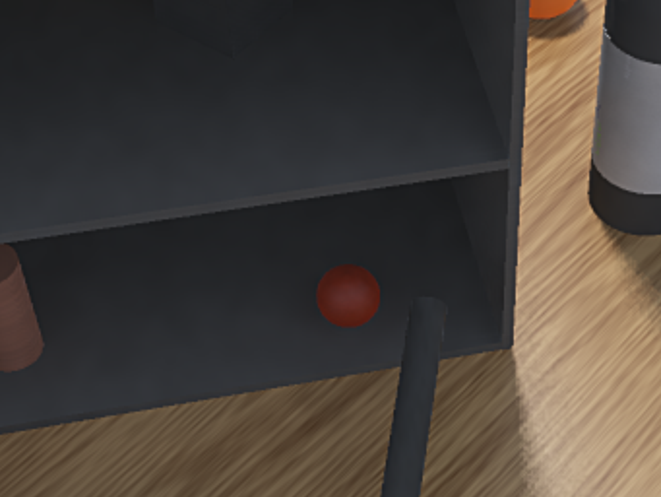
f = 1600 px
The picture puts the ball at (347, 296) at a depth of one hundred centimetres.
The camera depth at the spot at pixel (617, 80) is one hundred centimetres.
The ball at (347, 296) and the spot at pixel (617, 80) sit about twenty-one centimetres from each other.
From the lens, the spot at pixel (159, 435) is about ninety-eight centimetres away.
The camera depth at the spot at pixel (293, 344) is one hundred two centimetres.
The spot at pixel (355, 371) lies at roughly one hundred one centimetres from the camera.
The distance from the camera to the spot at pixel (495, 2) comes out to eighty-seven centimetres.
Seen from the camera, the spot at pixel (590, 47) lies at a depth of one hundred twenty-one centimetres.
